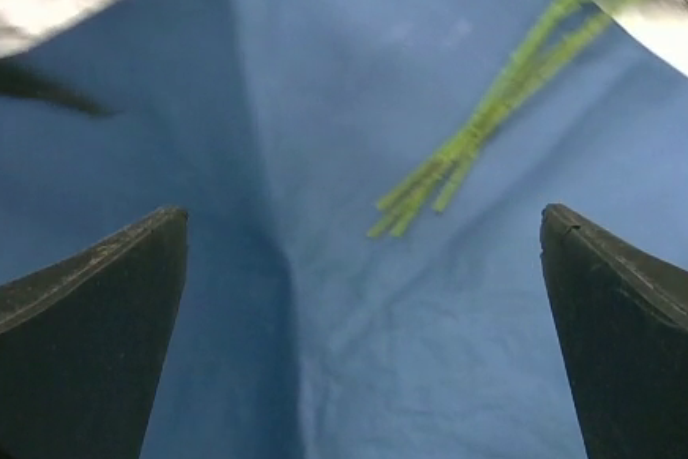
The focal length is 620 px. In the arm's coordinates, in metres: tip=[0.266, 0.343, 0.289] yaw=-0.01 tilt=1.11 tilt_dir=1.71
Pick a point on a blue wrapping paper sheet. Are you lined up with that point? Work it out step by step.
Blue wrapping paper sheet: at (352, 373)
Where the gripper would land if it went straight down: (493, 253)
Offset right in the picture ≈ -0.097 m
Offset up in the picture ≈ -0.076 m
Picture right, in the arm's axes = (cos(yaw), sin(yaw)) = (cos(-0.01), sin(-0.01)) = (1.000, -0.010)
Picture up, in the arm's axes = (-sin(yaw), cos(yaw)) = (0.010, 1.000)
Move = offset right * picture right + offset up * picture up = -0.097 * (1.000, -0.010) + (-0.076) * (0.010, 1.000) = (-0.098, -0.075) m
Target = tip + move = (0.266, 0.343) + (-0.098, -0.075) = (0.168, 0.268) m
Length of the move = sqrt((-0.098)^2 + (-0.075)^2) = 0.123 m
Lined up (within 0.02 m)? 0.123 >= 0.02, so no
